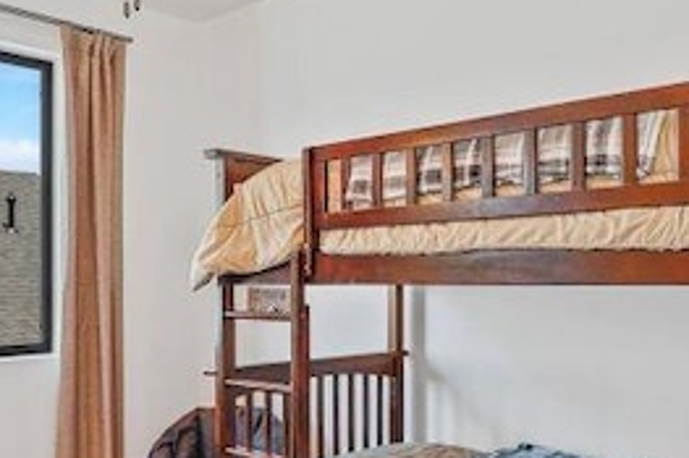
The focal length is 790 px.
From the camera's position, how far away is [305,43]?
4271 millimetres

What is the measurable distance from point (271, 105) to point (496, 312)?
5.79 feet

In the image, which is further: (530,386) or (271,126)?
(271,126)

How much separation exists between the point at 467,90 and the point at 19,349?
2.49 meters

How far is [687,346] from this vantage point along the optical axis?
3.00m

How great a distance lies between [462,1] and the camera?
3695 mm

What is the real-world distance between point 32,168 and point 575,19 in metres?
2.62

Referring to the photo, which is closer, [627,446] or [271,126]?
[627,446]

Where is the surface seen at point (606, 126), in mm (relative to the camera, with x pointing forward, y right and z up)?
(2045, 624, 240)

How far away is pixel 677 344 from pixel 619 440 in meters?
0.43

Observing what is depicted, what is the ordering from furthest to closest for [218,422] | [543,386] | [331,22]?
[331,22] → [543,386] → [218,422]

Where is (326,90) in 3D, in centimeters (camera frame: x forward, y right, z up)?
(418, -11, 70)

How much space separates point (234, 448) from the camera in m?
2.78

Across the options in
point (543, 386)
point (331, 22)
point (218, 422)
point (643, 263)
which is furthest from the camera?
point (331, 22)

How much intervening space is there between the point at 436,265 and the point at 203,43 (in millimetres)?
2857

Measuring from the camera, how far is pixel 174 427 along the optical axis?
3.87 meters

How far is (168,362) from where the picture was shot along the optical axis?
4342 millimetres

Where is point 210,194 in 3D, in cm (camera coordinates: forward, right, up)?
(460, -80, 19)

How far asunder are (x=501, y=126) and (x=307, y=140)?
84.3 inches

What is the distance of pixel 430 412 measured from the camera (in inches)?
141

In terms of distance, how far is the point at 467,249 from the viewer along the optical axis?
223 cm

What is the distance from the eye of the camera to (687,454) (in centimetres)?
296

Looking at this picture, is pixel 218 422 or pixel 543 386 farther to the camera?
pixel 543 386
